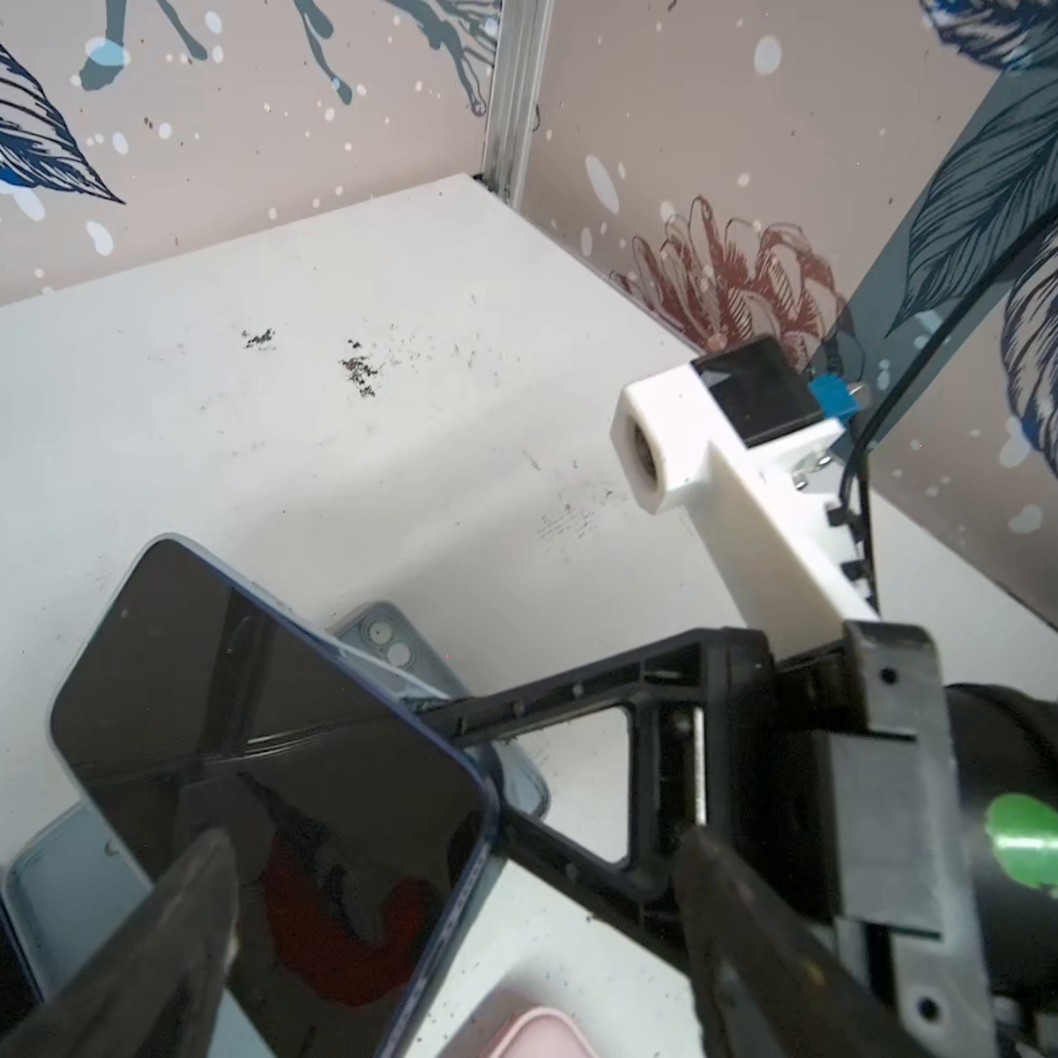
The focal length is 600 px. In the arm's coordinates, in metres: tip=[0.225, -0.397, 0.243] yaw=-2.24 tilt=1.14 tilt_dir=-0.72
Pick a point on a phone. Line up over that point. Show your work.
Phone: at (252, 733)
Spot straight below the gripper: (425, 904)
Gap right in the image: about -0.045 m
Gap up in the image: about 0.038 m
Image right, in the arm's axes = (cos(yaw), sin(yaw)) = (cos(-2.24), sin(-2.24)) = (-0.620, -0.784)
Image up, in the arm's axes = (-sin(yaw), cos(yaw)) = (0.784, -0.620)
Move = gap right * image right + gap up * image up = -0.045 * (-0.620, -0.784) + 0.038 * (0.784, -0.620) = (0.058, 0.012) m
New position = tip + move = (0.225, -0.397) + (0.058, 0.012) = (0.283, -0.385) m
Distance to move = sqrt(0.058^2 + 0.012^2) = 0.059 m
Lined up already (within 0.02 m)? 0.059 >= 0.02, so no
